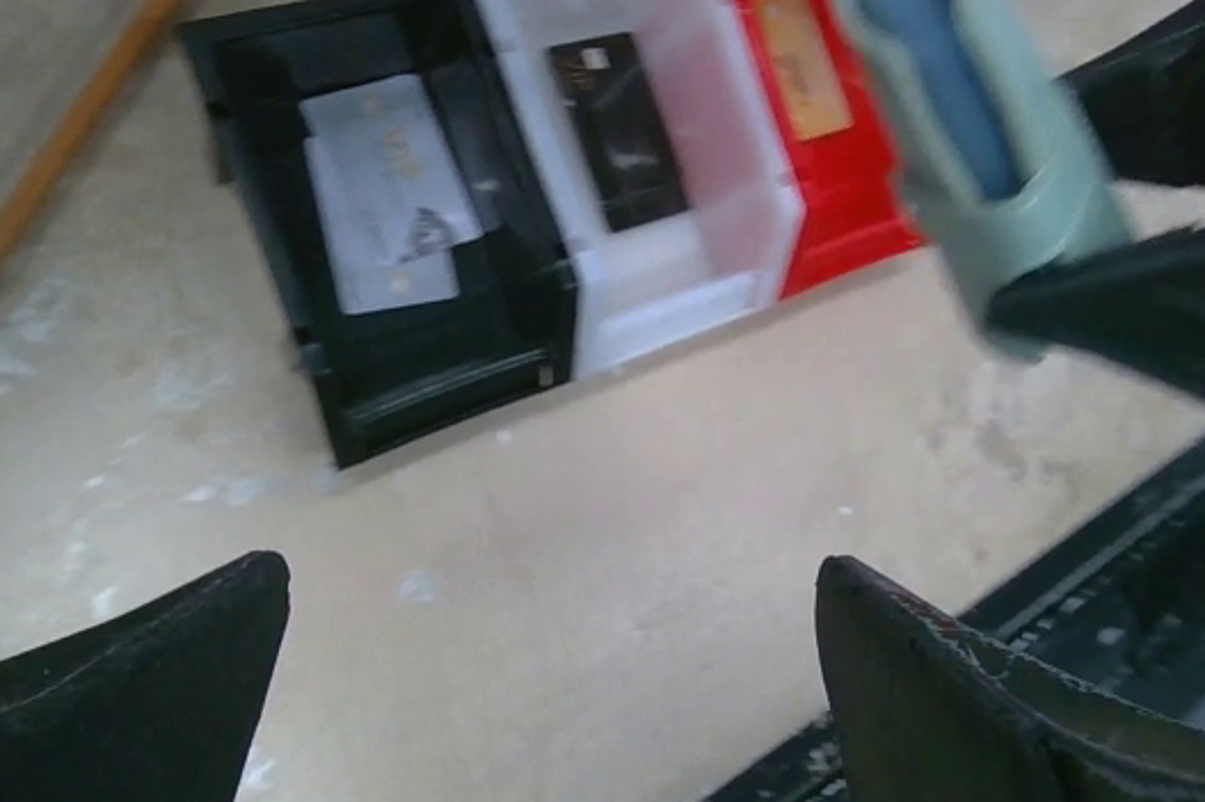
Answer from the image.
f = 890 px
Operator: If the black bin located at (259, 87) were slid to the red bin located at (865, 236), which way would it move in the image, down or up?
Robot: Down.
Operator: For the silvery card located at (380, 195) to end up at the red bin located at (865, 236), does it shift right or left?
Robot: Right.
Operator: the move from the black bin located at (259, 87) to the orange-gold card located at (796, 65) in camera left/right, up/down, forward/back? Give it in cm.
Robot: 26.5 centimeters right, 6.4 centimeters up and 13.2 centimeters forward.
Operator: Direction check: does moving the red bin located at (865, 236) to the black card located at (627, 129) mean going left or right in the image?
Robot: Left.
